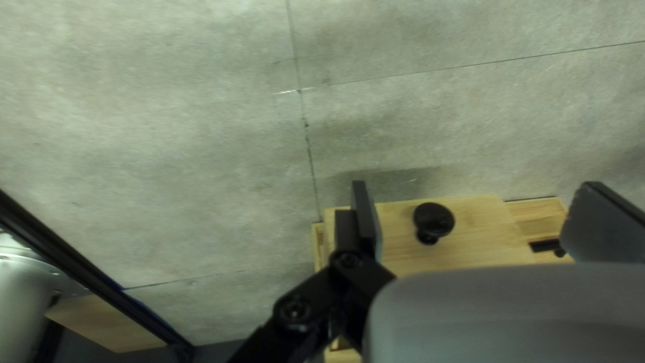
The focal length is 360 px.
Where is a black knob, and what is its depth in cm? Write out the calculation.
Pixel: (433, 217)
Edges: (430, 202), (438, 240)
Size in pixels = sqrt((438 - 430)^2 + (240 - 202)^2) = 39 px
Actual size ≈ 2.9 cm
Distance from the camera = focal length * actual size / size in pixels = 360 * 2.9 / 39 = 26.8 cm
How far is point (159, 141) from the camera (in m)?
0.331
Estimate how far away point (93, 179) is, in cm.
35.9
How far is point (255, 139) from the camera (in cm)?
34.3
